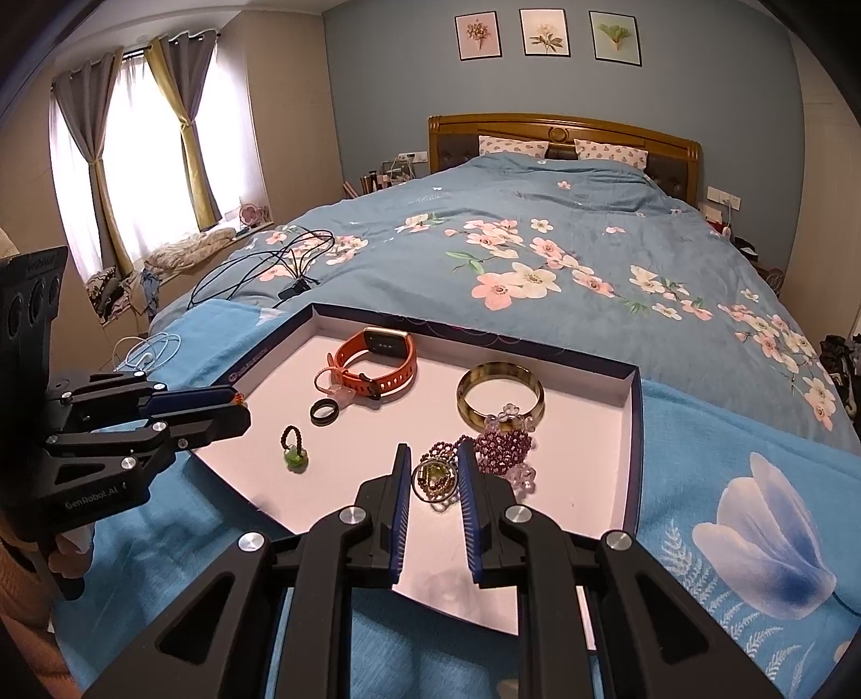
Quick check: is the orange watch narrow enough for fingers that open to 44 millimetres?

no

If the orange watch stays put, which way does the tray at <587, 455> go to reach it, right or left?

left

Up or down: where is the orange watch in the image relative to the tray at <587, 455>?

up

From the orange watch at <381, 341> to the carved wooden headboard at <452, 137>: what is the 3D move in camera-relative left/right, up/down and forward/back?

right by 181 millimetres, then up by 1566 millimetres, then forward by 1555 millimetres

